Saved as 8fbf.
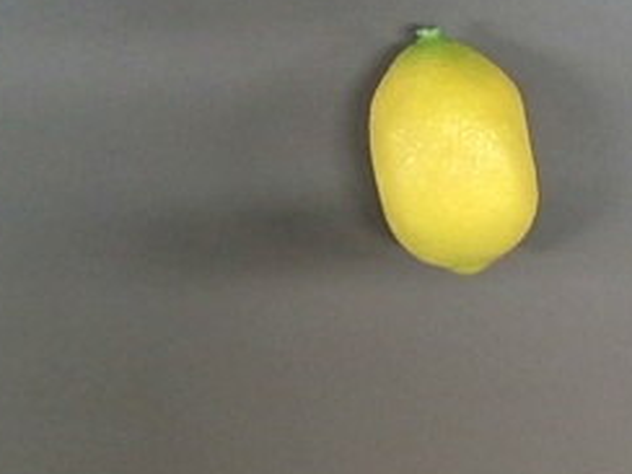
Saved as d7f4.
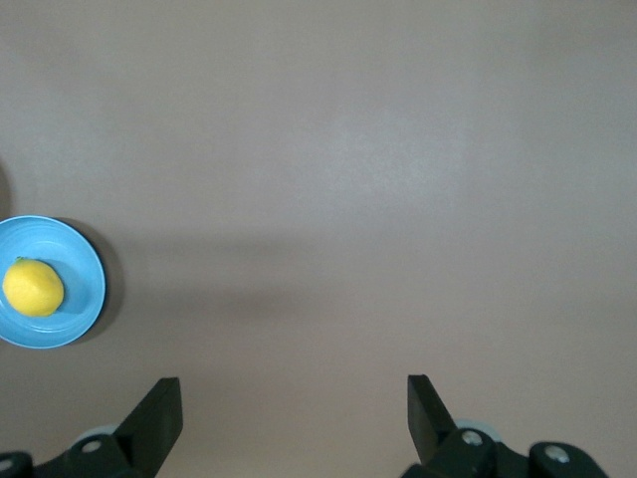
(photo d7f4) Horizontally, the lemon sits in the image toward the left.
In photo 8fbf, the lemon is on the right.
